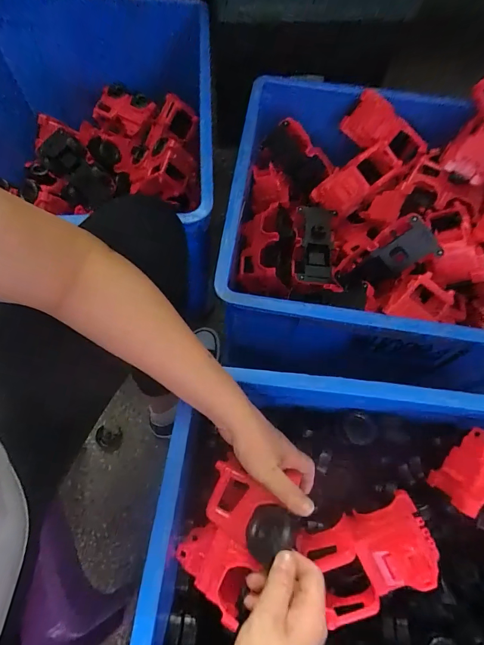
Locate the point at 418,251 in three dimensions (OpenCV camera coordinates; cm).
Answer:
(26.4, -10.6, 52.3)

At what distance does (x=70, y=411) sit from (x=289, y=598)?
40.9 centimetres

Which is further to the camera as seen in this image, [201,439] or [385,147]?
[385,147]

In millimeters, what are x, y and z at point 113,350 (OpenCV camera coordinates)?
(-126, 27, 344)

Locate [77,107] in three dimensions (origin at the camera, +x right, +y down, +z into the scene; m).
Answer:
(-0.437, -0.571, 0.928)

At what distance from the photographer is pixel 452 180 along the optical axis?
24.02 inches

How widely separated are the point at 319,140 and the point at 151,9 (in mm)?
443

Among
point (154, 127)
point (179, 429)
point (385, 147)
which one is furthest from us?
point (154, 127)

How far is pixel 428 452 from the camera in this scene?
1.510 ft

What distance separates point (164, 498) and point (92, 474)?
1.309 ft

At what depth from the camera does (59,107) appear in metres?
0.948

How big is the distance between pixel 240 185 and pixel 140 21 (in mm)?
543

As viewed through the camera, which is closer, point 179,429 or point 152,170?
point 179,429

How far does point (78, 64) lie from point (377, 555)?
1.191 meters

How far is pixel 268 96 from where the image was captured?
66.9 cm

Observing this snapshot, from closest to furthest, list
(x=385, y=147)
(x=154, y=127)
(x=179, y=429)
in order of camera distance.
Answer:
(x=179, y=429), (x=385, y=147), (x=154, y=127)

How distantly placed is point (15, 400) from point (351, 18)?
951mm

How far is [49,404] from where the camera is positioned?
53.1cm

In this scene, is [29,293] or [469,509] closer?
[29,293]

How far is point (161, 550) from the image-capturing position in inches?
13.67

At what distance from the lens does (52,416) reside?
20.95 inches

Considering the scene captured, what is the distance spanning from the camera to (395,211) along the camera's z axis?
1.977ft

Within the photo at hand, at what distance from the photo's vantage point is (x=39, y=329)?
19.98 inches
